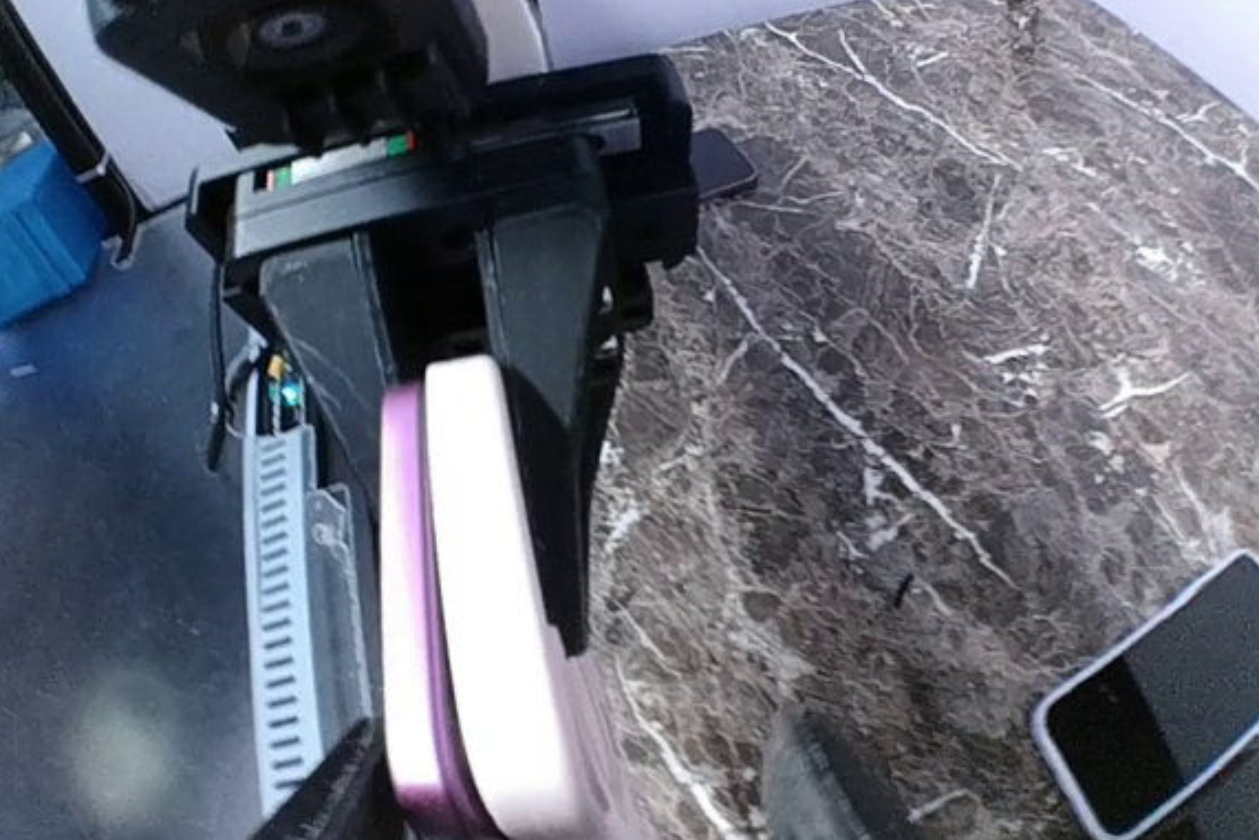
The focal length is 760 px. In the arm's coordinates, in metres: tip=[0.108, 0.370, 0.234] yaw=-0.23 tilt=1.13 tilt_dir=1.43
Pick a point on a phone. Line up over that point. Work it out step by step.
Phone: at (1165, 711)
Where the gripper would land: (586, 755)
Gap right in the image ≈ 0.210 m
Gap up in the image ≈ 0.015 m
Image right, in the arm's axes = (cos(yaw), sin(yaw)) = (cos(-0.23), sin(-0.23)) = (0.974, -0.228)
Image up, in the arm's axes = (-sin(yaw), cos(yaw)) = (0.228, 0.974)
Move = gap right * image right + gap up * image up = 0.210 * (0.974, -0.228) + 0.015 * (0.228, 0.974) = (0.208, -0.033) m
Goal = tip + move = (0.108, 0.370) + (0.208, -0.033) = (0.316, 0.337) m
Length of the move = sqrt(0.208^2 + (-0.033)^2) = 0.211 m
Lined up already (within 0.02 m)? 0.211 >= 0.02, so no
